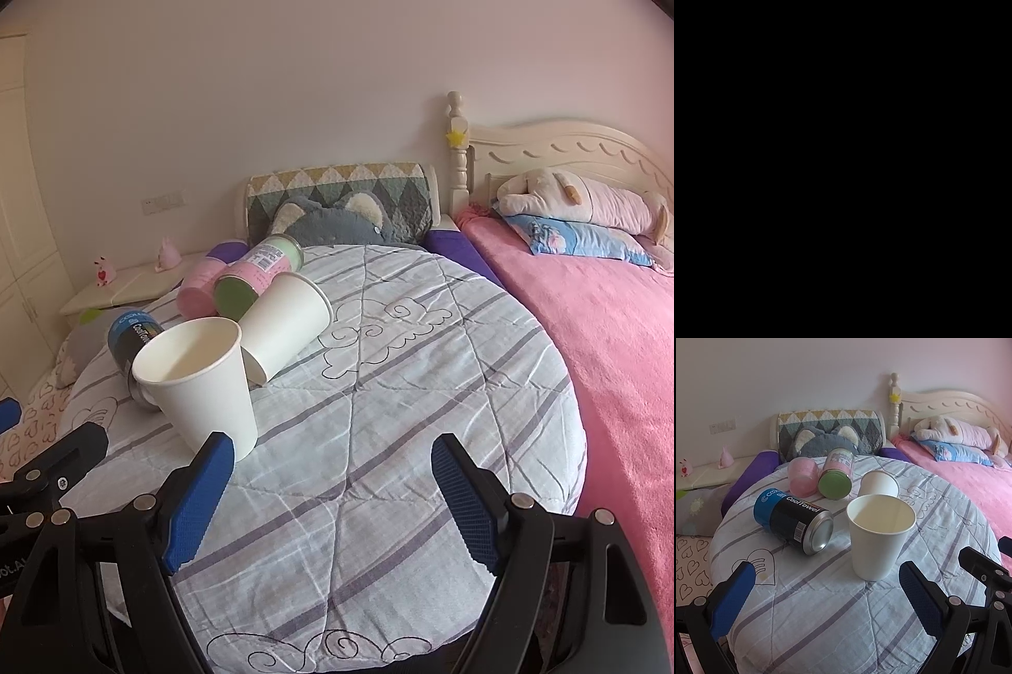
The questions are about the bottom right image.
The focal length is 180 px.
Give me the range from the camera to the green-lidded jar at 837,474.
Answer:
About 323 mm.
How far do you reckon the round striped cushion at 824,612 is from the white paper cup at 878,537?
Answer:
About 101 mm.
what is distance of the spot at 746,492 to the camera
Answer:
About 371 mm.
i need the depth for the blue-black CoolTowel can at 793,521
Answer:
About 215 mm.
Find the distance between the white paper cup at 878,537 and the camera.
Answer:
About 156 mm.
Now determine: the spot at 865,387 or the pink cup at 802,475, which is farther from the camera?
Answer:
The spot at 865,387.
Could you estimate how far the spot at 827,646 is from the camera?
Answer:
About 138 mm.
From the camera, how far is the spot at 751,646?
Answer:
About 127 mm.
